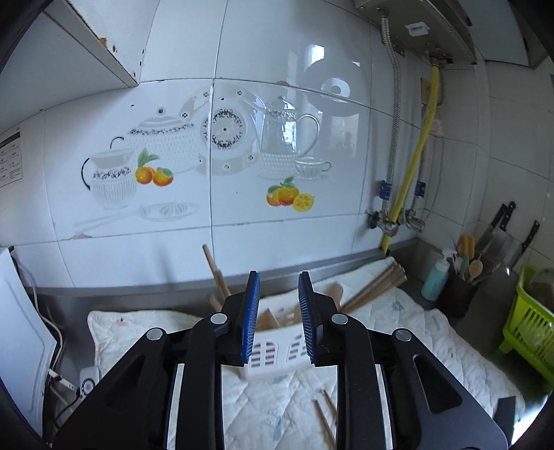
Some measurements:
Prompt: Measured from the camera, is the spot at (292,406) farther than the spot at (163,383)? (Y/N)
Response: Y

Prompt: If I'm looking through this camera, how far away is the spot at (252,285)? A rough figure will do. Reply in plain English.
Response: Approximately 103 mm.

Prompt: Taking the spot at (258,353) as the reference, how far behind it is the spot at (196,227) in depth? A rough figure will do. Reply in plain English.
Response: Roughly 81 mm farther from the camera.

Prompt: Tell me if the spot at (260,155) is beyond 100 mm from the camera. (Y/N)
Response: Y

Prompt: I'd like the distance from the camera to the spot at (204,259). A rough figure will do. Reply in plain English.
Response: About 373 mm.

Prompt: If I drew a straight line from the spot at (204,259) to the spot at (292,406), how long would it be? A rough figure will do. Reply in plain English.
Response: I get 305 mm.

